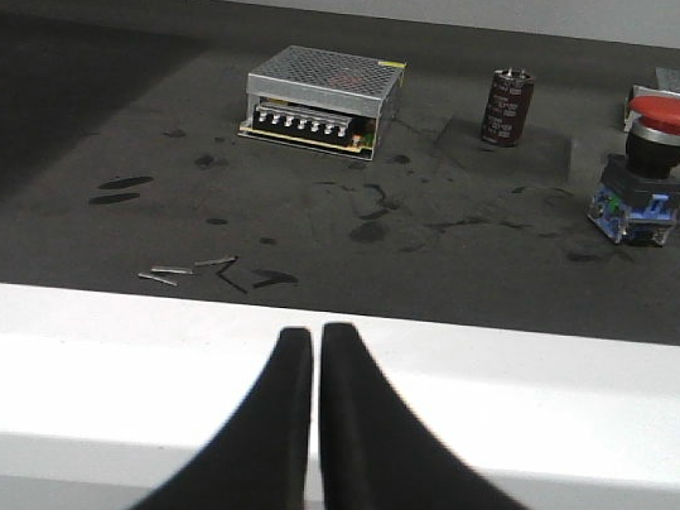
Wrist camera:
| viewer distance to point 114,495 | 18.6 cm |
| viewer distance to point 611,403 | 20.9 cm |
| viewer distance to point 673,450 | 19.7 cm |
